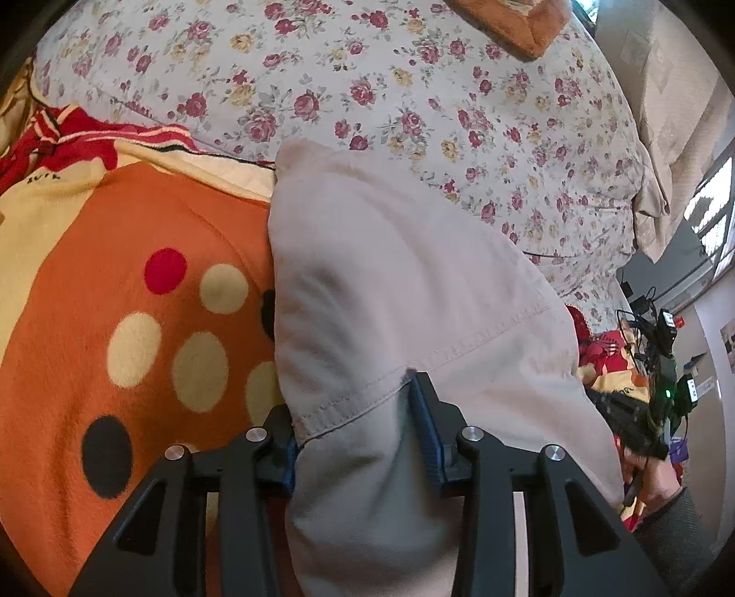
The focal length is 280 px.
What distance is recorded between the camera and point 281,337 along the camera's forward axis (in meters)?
0.128

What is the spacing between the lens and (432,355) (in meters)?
0.139

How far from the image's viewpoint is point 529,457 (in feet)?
0.226

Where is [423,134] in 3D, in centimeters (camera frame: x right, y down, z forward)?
(6.3, -19.4, 27.1)

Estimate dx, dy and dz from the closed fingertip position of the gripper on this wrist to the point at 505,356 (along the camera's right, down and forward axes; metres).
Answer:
(0.081, -0.006, 0.020)

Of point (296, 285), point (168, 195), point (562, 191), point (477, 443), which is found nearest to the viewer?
point (477, 443)

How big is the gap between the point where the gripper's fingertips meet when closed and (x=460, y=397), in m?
0.050

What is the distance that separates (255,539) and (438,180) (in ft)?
1.129

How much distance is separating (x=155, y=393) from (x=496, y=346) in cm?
17.8

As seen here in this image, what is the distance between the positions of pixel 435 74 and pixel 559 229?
0.347 metres

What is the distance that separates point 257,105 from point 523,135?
1.244ft

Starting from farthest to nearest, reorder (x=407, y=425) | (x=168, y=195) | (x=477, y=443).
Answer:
(x=168, y=195)
(x=407, y=425)
(x=477, y=443)

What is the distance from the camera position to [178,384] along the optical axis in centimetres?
10.3

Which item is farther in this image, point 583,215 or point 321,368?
point 583,215

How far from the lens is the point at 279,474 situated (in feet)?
0.224

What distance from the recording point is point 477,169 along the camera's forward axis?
1.022 ft

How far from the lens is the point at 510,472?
0.065 metres

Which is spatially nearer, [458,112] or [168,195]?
[168,195]

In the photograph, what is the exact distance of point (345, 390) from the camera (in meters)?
0.108

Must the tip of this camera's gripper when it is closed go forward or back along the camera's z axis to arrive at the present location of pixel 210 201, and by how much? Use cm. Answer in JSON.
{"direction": "forward", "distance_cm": 5.2}

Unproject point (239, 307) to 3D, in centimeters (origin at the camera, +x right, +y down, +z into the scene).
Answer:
(-7.1, 0.0, 14.7)

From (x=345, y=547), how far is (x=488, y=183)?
393 millimetres

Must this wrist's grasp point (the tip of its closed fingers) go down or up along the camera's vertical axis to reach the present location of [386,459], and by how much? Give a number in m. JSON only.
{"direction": "down", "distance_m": 0.021}

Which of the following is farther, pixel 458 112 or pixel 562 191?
pixel 562 191

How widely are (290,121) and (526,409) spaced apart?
303 millimetres

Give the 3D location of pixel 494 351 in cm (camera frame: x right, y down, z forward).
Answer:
(7.3, 2.5, 15.0)

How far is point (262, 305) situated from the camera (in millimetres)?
156
